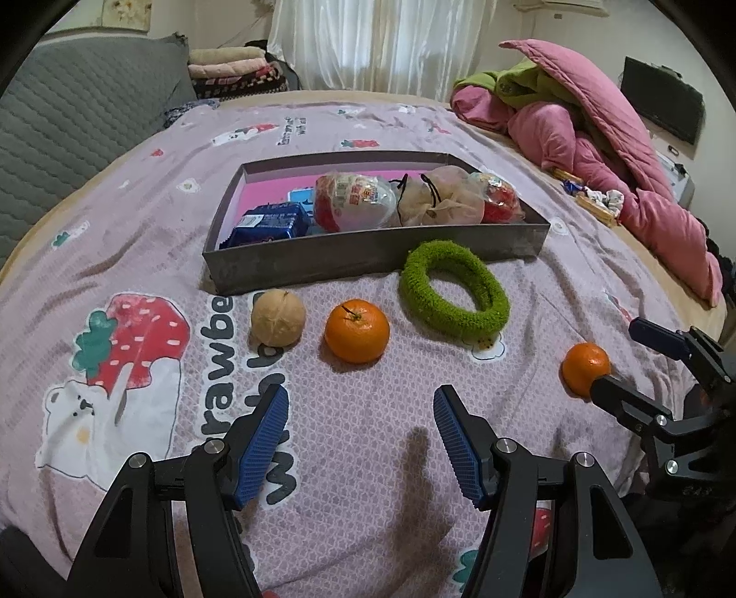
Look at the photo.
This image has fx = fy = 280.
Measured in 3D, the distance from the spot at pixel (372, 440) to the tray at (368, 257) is 13 cm.
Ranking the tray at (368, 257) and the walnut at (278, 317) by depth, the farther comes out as the tray.
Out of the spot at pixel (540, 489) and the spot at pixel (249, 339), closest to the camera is the spot at pixel (540, 489).
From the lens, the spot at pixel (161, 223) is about 25 cm away.
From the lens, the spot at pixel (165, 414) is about 12 cm away.
